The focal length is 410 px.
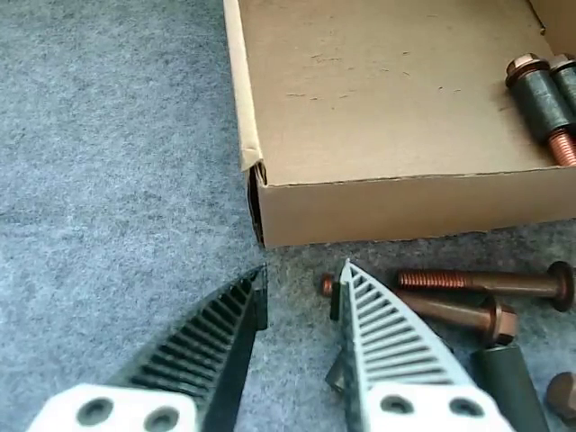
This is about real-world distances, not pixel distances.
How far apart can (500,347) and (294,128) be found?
128 millimetres

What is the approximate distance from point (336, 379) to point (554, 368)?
0.281 ft

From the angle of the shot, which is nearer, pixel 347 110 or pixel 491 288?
pixel 491 288

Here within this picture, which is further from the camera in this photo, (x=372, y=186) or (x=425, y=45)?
(x=425, y=45)

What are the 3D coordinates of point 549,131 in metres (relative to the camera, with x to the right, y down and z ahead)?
(0.122, -0.039, 0.189)

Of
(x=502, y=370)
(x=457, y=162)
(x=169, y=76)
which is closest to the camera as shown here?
(x=502, y=370)

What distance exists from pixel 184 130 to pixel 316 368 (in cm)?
12.9

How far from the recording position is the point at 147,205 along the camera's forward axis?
18.7 cm

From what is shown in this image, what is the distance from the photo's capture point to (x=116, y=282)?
17.0 cm

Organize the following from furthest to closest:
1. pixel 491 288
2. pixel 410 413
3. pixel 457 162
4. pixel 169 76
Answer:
pixel 169 76, pixel 457 162, pixel 491 288, pixel 410 413

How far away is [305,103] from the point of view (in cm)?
20.8

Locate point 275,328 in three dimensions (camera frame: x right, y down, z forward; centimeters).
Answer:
(-0.5, 4.5, 16.2)

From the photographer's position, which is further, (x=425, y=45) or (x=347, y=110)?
(x=425, y=45)

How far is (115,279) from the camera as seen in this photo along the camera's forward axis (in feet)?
0.560

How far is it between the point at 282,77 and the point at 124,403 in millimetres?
179

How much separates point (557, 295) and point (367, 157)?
0.096 metres

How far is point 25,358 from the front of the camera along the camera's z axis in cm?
15.7

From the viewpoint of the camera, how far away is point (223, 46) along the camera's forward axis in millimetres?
232

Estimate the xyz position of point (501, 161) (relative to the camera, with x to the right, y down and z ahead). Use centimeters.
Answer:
(10.2, -2.6, 19.5)

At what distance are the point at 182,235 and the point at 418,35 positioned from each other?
170mm

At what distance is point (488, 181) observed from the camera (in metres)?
0.125

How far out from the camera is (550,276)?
6.39 inches

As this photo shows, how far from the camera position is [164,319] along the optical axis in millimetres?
163
